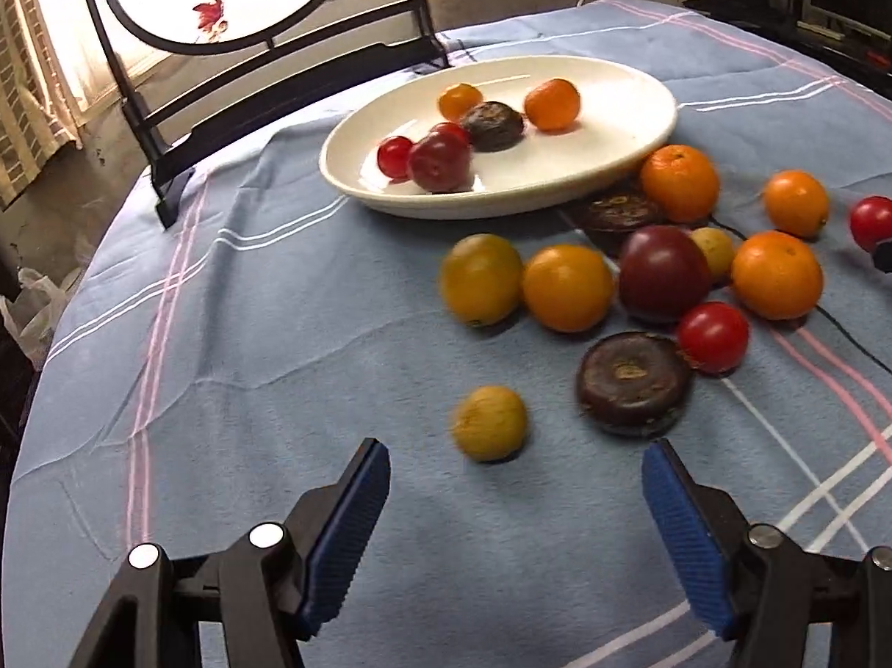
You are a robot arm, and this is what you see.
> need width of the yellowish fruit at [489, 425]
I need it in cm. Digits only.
2.6
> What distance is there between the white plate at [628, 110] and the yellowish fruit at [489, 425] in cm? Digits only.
27.6
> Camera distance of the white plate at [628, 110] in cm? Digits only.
31.0
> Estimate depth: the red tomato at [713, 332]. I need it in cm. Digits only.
15.6
